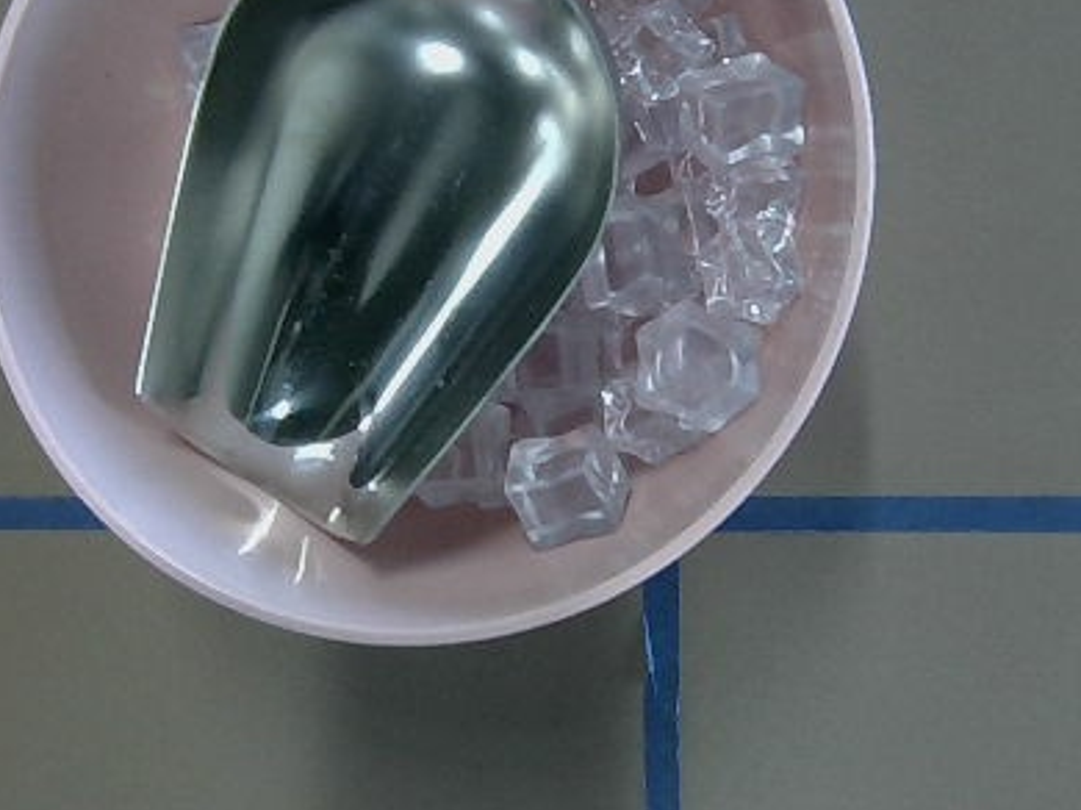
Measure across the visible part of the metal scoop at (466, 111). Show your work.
Real size ~ 9.3 cm
Edges: (213, 56), (617, 145)
Apparent size = sqrt((617 - 213)**2 + (145 - 56)**2) = 414 px
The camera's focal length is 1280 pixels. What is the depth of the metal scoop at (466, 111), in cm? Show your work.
Distance = focal length * real size / apparent size = 1280 * 9.3 / 414 = 28.8 cm
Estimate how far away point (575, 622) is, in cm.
36.7
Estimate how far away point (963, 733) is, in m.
0.351
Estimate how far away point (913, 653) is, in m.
0.354
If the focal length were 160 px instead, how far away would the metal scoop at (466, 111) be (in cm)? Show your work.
Distance = focal length * real size / apparent size = 160 * 9.3 / 414 = 3.6 cm
